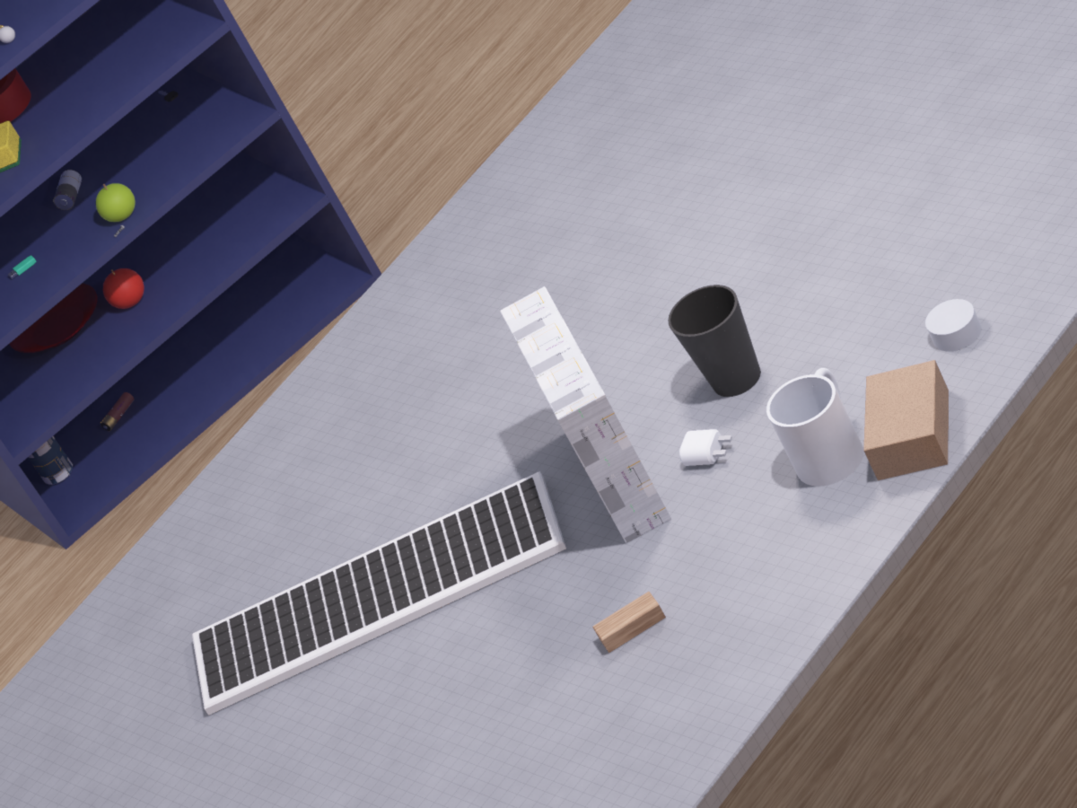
[request] How far is the cylinder at (953,325) from where the picture was taken? Answer in m.
[reply] Approx. 3.53 meters
[request] What distance separates the block at (629,621) from the camera? Answer in m.
[reply] Approx. 3.40 meters
[request] Can you tell how far the charger at (703,447) is from the camera? Answer in m.
[reply] Approx. 3.55 meters
[request] Which one is deeper in the image, the surface at (1055,381) or the surface at (897,367)?
[reply] The surface at (1055,381)
[request] Report the depth value at the keyboard at (376,592). Answer in m.
[reply] Approx. 3.61 meters
[request] Depth to the surface at (1041,186), please. Answer in m.
[reply] Approx. 3.69 meters
[request] Depth to the surface at (977,329), please. Answer in m.
[reply] Approx. 3.54 meters
[request] For this image, determine the depth of the surface at (900,373). Answer in m.
[reply] Approx. 3.48 meters
